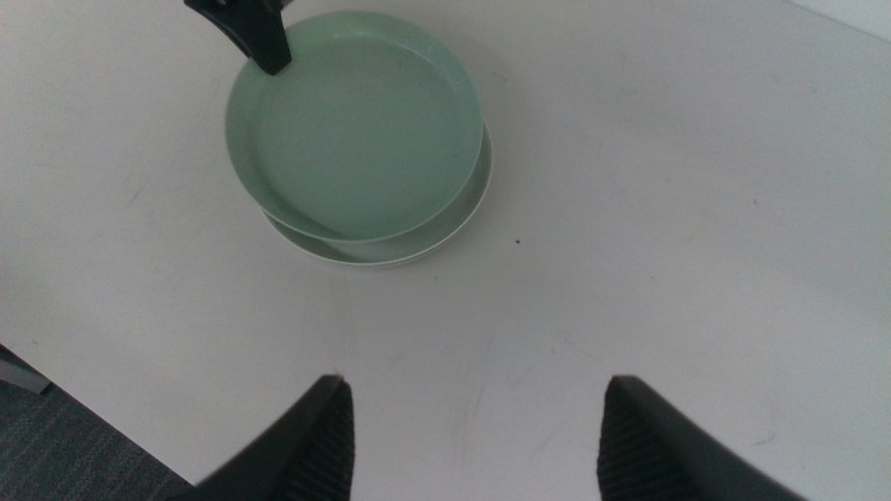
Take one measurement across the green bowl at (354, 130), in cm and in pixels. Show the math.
Physical size ≈ 19.2 cm
Opposite edges: (263, 208), (447, 49)
Size in pixels = √((447 − 263)² + (208 − 49)²) = 243 px
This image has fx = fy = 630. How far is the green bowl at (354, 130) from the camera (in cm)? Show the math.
Distance = focal length × physical size / size in pixels = 630 × 19.2 / 243 = 49.8 cm
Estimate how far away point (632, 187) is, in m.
0.50
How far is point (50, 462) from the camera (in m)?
1.16
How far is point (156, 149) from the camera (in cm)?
51.5
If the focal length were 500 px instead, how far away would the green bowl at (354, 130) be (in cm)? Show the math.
Distance = focal length × physical size / size in pixels = 500 × 19.2 / 243 = 39.5 cm
